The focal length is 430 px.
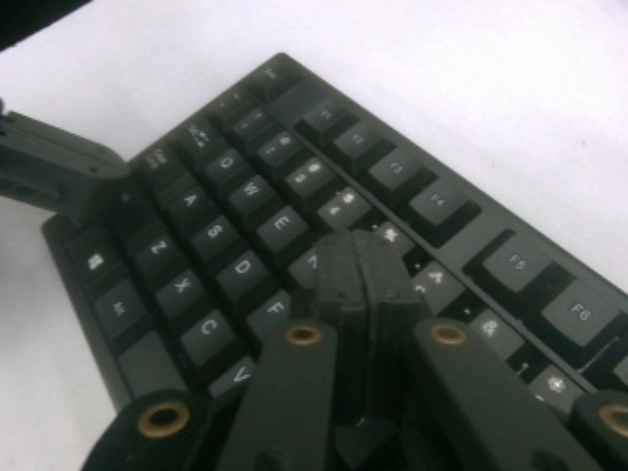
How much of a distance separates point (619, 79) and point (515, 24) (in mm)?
53

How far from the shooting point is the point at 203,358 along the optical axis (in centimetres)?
12.3

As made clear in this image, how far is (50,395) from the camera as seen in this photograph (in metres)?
0.15

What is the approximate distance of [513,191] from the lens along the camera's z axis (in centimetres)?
15.2

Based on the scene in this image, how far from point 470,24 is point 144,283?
18.5 centimetres

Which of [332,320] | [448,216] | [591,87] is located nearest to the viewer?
[332,320]

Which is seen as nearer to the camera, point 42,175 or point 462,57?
point 42,175

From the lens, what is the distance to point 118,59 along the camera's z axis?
25.0cm

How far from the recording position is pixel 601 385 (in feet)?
0.32

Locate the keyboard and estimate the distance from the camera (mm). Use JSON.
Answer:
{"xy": [222, 207], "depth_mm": 153}

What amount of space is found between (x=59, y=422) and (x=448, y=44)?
0.22 meters

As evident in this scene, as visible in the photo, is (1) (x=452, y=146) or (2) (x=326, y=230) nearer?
(2) (x=326, y=230)

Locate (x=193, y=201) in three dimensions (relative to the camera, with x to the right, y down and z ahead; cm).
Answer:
(-4.3, -1.2, 15.3)

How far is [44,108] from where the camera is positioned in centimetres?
24.0

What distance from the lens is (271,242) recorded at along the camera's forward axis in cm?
13.6

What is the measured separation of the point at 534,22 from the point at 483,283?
0.15m

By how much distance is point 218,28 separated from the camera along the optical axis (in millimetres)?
245

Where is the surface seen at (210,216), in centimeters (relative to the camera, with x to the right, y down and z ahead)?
(-3.6, -0.6, 14.9)
